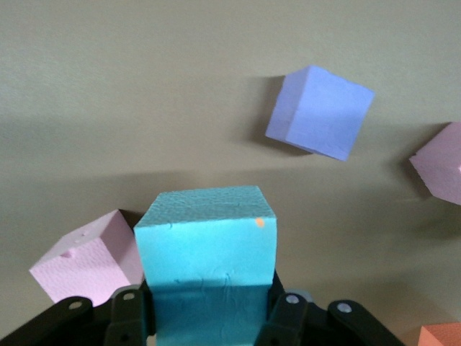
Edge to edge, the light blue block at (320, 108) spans 8.0 cm.
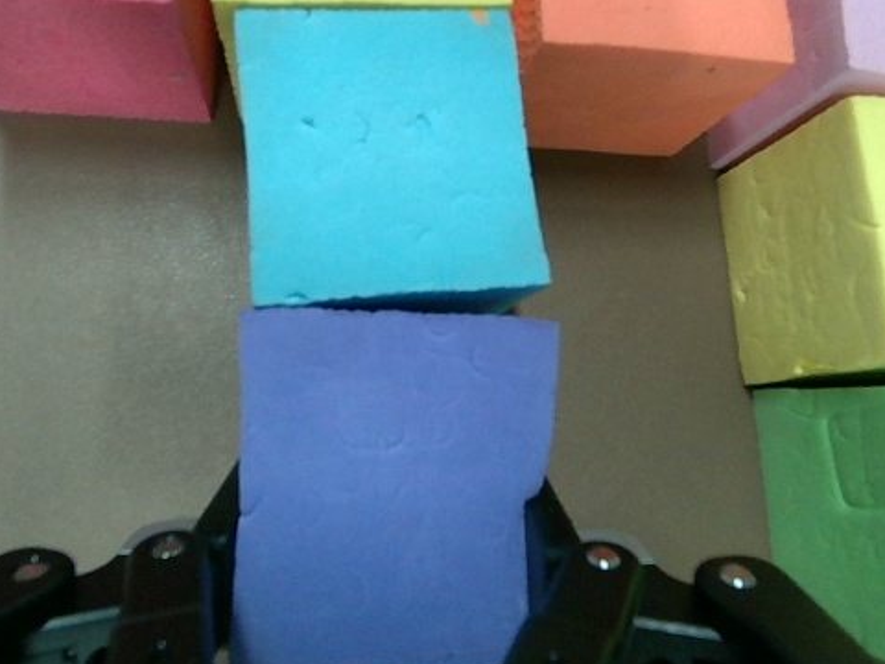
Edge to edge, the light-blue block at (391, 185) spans 5.5 cm.
